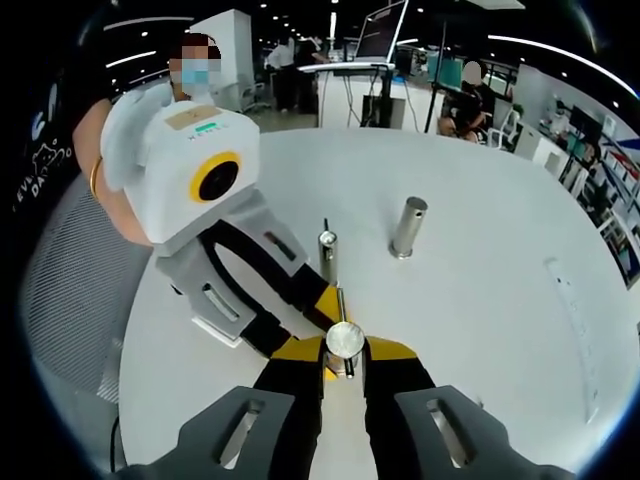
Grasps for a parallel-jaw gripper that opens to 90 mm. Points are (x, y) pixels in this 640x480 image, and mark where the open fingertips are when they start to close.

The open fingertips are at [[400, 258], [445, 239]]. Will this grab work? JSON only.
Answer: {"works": false, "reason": "slips"}

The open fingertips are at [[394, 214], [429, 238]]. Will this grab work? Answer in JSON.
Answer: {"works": true}

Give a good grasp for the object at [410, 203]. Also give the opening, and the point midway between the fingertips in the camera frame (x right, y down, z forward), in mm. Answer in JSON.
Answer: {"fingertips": [[388, 220], [428, 236]], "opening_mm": 41, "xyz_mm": [71, -14, 190]}

